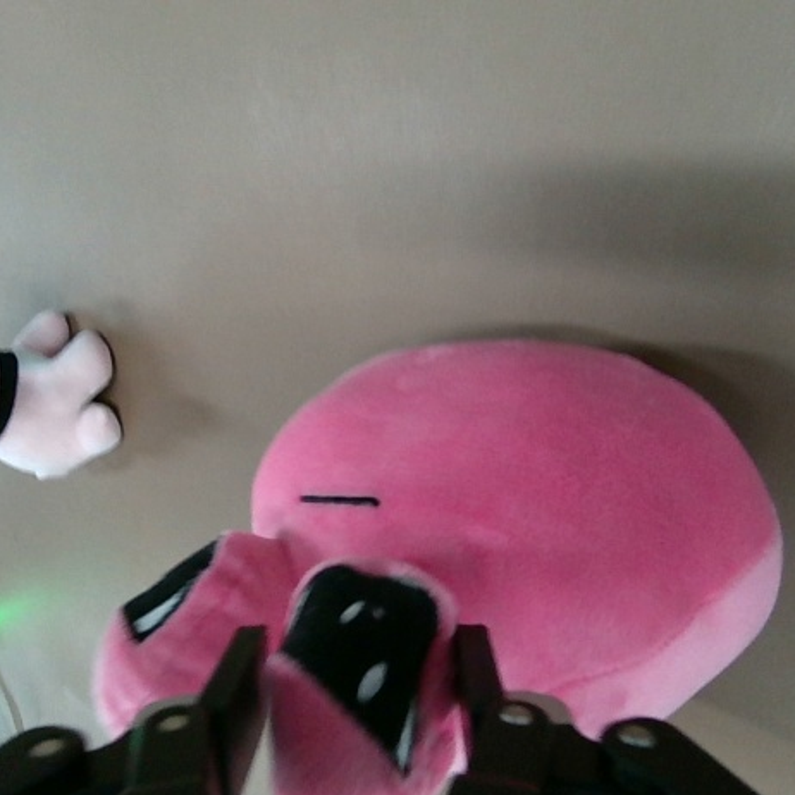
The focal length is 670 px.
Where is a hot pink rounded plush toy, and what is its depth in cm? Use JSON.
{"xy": [539, 491], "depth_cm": 18.4}
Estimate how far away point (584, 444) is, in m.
0.192
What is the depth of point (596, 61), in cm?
24.2
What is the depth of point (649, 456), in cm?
19.3
